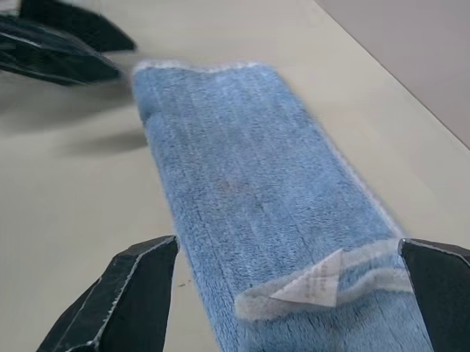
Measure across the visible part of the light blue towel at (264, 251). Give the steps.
Physical size ≈ 12.2 cm
Edges: (193, 277), (385, 209)
Size in the image = √((385 − 193)² + (277 − 209)²) = 204 px
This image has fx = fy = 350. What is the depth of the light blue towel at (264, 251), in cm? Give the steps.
Distance = focal length × physical size ÷ size in the image = 350 × 12.2 ÷ 204 = 20.9 cm
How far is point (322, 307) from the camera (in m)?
0.172
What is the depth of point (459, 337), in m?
0.075
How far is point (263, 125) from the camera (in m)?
0.245
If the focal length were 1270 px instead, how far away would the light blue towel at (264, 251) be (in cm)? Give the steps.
Distance = focal length × physical size ÷ size in the image = 1270 × 12.2 ÷ 204 = 76.0 cm
